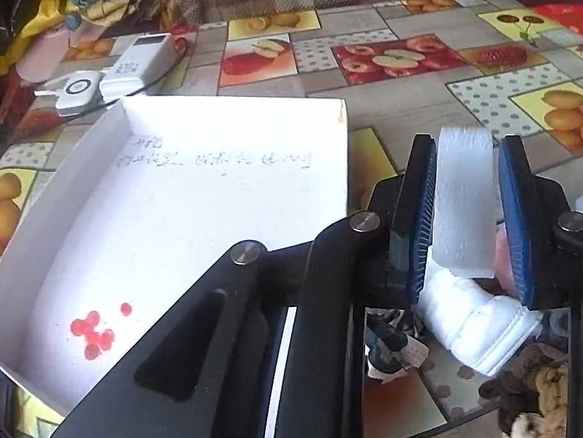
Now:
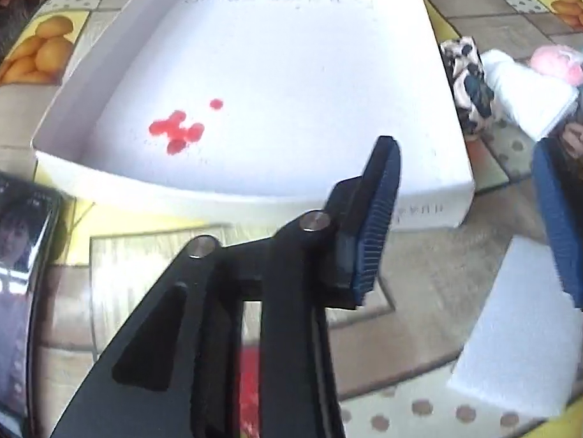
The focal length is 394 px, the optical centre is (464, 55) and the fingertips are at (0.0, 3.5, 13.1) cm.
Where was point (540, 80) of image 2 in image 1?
[484, 306]
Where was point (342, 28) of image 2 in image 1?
[267, 200]
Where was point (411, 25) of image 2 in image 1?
[336, 199]
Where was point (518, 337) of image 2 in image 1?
out of view
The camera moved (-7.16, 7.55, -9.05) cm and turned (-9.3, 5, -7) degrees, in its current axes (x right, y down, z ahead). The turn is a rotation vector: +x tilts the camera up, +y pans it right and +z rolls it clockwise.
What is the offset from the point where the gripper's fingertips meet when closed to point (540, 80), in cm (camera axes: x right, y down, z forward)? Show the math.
Match in image 1: (484, 306)
Lens distortion: too large to triangulate
Estimated depth ≈ 26.9 cm
Right of the camera = (x − centre x) × depth ÷ focal length = (540 − 464) × 26.9 ÷ 394 = 5.2 cm
Down from the camera = (y − centre y) × depth ÷ focal length = (80 − 55) × 26.9 ÷ 394 = 1.7 cm
Offset = (right, down, depth) − fingertips = (5.2, 1.7, 26.9) − (0.0, 3.5, 13.1) = (5.2, -1.8, 13.8) cm
Is that point where the fingertips would close? no
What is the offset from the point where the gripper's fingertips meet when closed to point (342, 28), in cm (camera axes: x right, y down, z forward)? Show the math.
Match in image 1: (267, 200)
Lens distortion: too large to triangulate
Estimated depth ≈ 34.5 cm
Right of the camera ≈ -11.1 cm
Down from the camera ≈ -2.4 cm
Offset = (right, down, depth) − fingertips = (-11.1, -2.4, 34.5) − (0.0, 3.5, 13.1) = (-11.1, -5.9, 21.4) cm
Is that point where the fingertips would close? no
